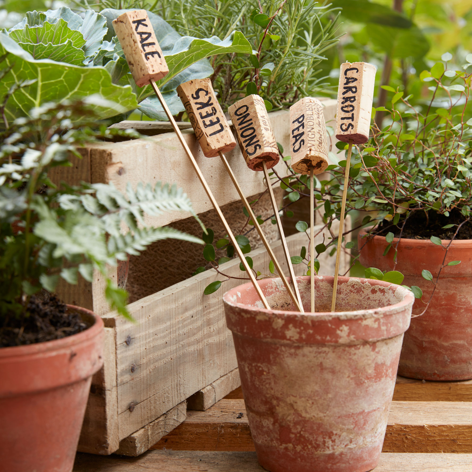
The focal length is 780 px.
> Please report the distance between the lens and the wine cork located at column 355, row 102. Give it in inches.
18.1 in
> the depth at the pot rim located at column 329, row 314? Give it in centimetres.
39.6 cm
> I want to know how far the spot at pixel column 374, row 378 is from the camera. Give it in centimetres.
41.2 cm
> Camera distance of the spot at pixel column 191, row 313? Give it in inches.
19.2 in
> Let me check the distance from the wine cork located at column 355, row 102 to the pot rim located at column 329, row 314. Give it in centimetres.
13.7 cm
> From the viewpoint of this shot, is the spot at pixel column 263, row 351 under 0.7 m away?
Yes
